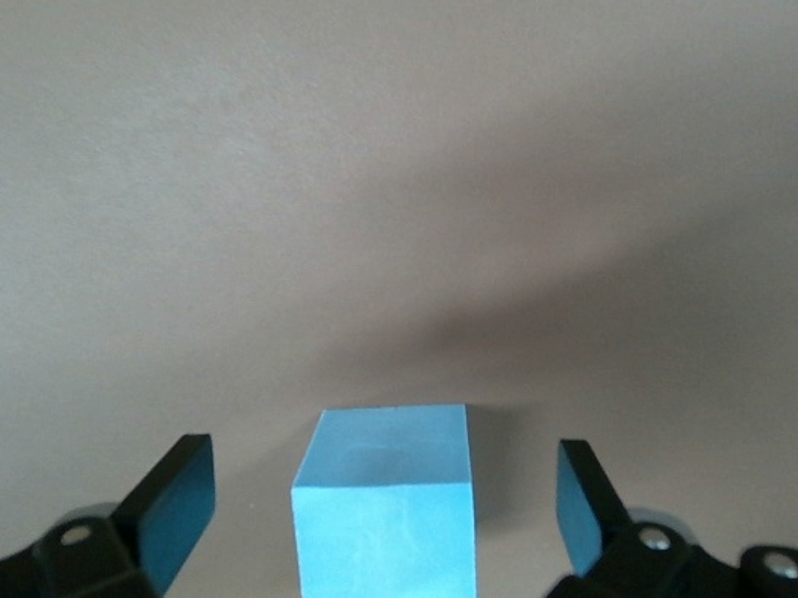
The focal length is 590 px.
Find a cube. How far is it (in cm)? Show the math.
Location: (385, 504)
Edges: (293, 506), (474, 500)
Span in the image = sqrt((474 - 293)**2 + (506 - 500)**2) = 181 px
Real span ~ 6.0 cm
Depth = focal length * real span / span in the image = 590 * 6.0 / 181 = 19.6 cm
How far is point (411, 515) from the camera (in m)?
0.192
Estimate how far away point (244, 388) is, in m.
0.251
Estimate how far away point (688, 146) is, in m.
0.232
